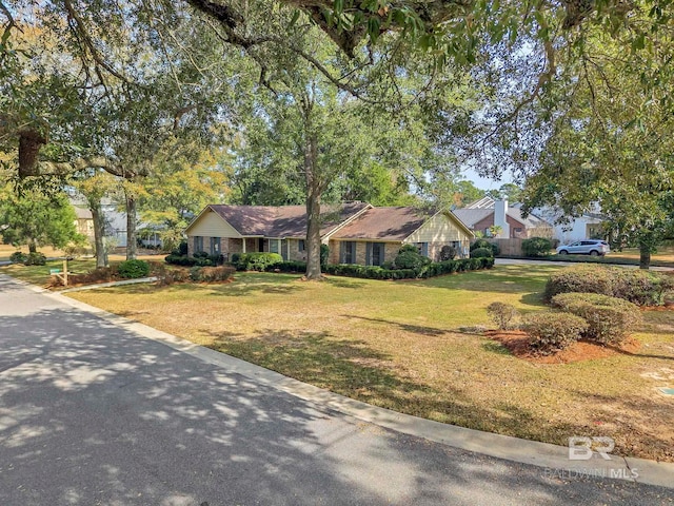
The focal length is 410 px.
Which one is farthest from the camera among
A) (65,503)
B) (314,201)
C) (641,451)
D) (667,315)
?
(314,201)

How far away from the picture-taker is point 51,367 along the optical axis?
7.76 metres

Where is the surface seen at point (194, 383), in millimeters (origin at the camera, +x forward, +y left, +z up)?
(6910, 2404, -2191)

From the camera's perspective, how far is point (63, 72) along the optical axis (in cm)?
868

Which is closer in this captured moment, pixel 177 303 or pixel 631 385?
pixel 631 385

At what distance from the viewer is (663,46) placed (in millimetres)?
5422

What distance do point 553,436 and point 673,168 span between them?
7.29m

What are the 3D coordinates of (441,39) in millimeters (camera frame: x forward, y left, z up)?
(4750, -1214, 2470)

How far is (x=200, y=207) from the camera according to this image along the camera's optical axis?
36.6 meters

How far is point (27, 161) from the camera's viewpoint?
620cm

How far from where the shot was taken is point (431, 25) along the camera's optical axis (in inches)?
162

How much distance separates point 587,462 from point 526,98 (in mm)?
6607

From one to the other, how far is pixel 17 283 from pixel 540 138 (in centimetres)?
2401

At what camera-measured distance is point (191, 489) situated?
3.94m

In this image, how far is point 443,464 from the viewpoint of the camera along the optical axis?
14.4ft

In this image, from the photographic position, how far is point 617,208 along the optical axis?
979 centimetres

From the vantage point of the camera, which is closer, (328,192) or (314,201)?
(314,201)

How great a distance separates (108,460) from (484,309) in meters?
12.0

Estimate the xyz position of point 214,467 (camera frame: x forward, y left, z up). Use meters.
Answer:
(4.32, 1.29, -2.26)

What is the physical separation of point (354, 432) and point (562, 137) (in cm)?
675

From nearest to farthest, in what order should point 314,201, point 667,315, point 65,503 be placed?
1. point 65,503
2. point 667,315
3. point 314,201

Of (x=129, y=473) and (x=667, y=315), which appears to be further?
(x=667, y=315)

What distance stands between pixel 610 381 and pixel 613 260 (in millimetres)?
30065
